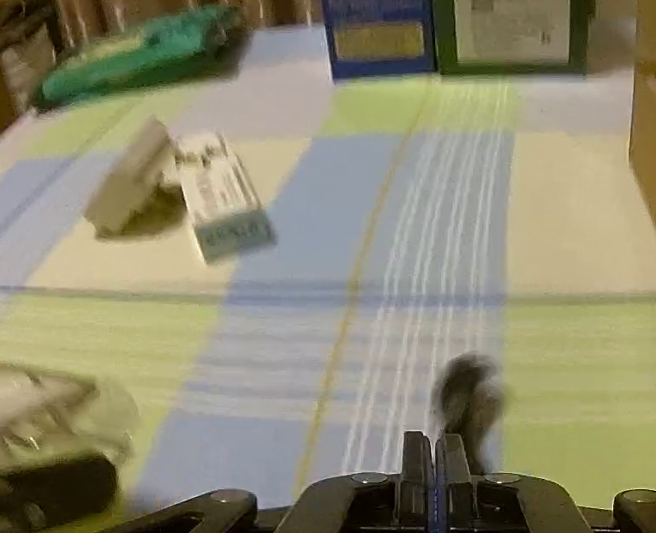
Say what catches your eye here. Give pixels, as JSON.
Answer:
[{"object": "black coiled cable", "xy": [469, 398]}]

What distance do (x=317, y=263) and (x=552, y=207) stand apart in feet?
0.44

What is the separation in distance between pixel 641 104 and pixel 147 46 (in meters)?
0.45

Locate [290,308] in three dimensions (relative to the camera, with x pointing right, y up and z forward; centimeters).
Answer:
(-1.8, -2.0, 31.1)

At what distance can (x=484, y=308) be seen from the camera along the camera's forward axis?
0.29m

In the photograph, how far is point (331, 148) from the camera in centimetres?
43.6

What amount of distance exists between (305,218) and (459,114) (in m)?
0.16

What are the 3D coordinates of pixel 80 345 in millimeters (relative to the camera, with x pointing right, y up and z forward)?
(-130, -39, 315)

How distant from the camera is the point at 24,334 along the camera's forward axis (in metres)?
0.33

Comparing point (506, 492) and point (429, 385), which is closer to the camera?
point (506, 492)

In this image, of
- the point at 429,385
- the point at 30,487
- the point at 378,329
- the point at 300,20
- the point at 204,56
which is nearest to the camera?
the point at 30,487

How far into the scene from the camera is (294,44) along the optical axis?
63.3 cm

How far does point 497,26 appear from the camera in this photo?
1.526ft

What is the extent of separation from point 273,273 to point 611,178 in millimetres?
205

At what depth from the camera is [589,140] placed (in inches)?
15.52

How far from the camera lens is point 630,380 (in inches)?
9.30

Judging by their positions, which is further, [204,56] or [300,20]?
[300,20]

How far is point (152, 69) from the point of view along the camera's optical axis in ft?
1.92
